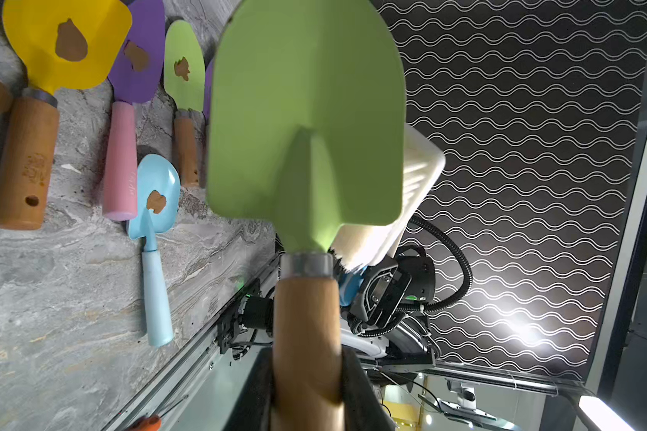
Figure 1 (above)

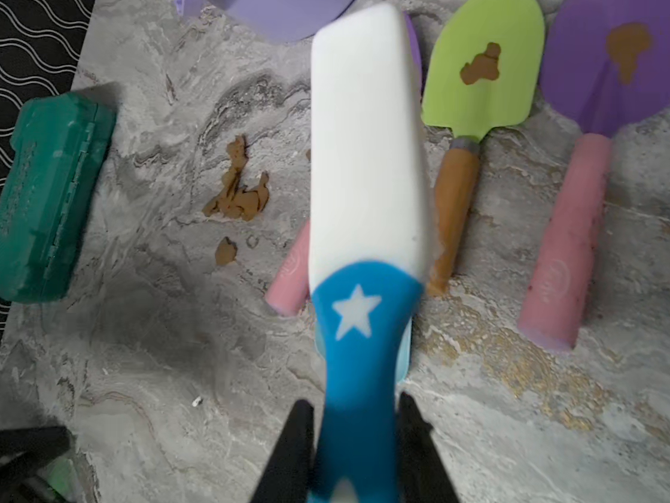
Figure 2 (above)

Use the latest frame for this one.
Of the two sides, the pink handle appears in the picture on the right.
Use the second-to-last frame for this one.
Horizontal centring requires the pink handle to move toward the right.
